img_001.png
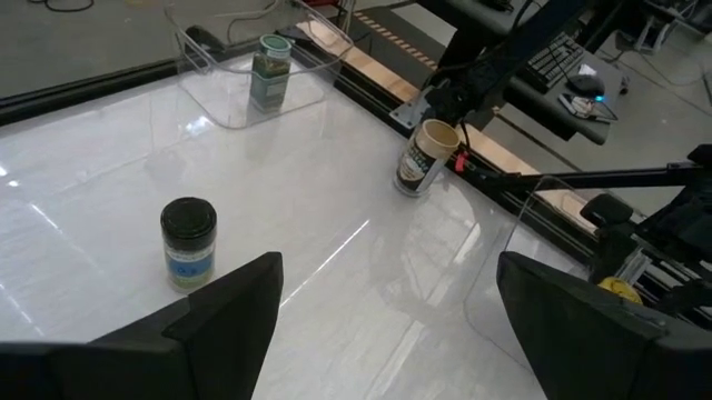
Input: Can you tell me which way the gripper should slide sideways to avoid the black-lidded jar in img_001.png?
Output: right
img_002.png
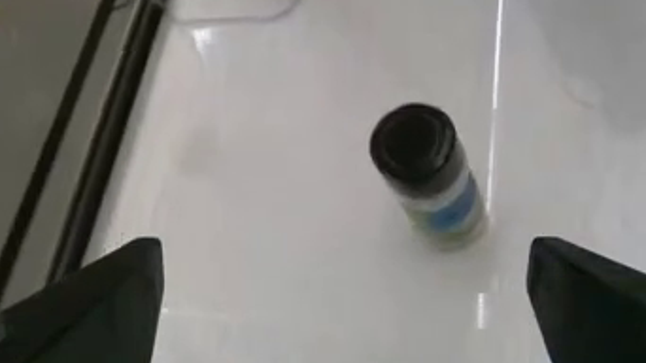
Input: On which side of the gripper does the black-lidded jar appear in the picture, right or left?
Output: right
